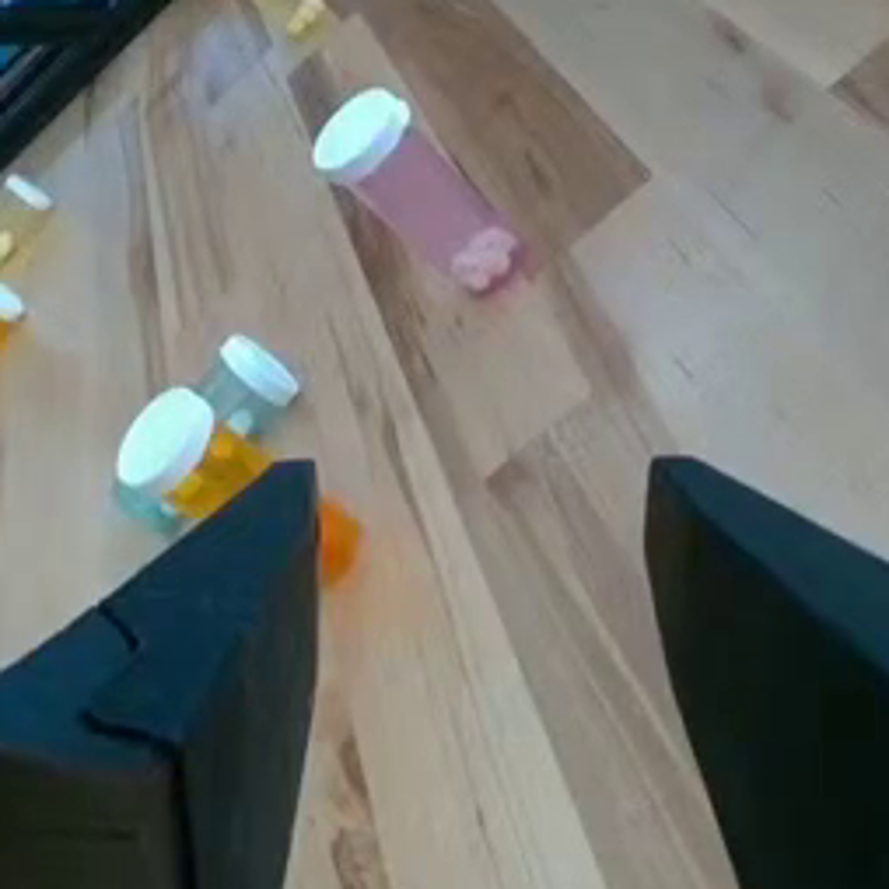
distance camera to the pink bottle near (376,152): 284 mm
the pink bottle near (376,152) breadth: 23 mm
